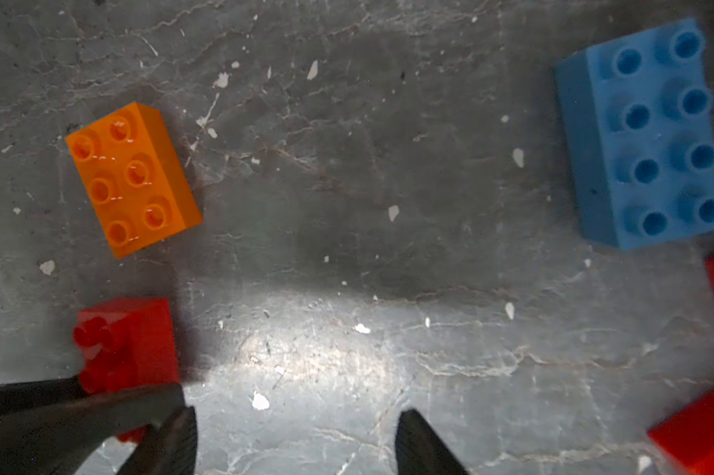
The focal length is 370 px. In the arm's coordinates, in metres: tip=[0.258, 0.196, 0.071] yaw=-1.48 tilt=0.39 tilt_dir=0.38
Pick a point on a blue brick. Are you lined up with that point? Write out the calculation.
Blue brick: at (642, 137)
Going straight down, the gripper lands at: (322, 330)
Error right in the picture ≈ 0.104 m
Error up in the picture ≈ 0.073 m
Picture right, in the arm's axes = (cos(yaw), sin(yaw)) = (cos(-1.48), sin(-1.48)) = (0.091, -0.996)
Picture up, in the arm's axes = (-sin(yaw), cos(yaw)) = (0.996, 0.091)
Move = error right * picture right + error up * picture up = 0.104 * (0.091, -0.996) + 0.073 * (0.996, 0.091) = (0.082, -0.097) m
New position = tip + move = (0.258, 0.196) + (0.082, -0.097) = (0.340, 0.099) m
Distance to move = sqrt(0.082^2 + (-0.097)^2) = 0.127 m
Lined up (within 0.02 m)? 0.127 >= 0.02, so no
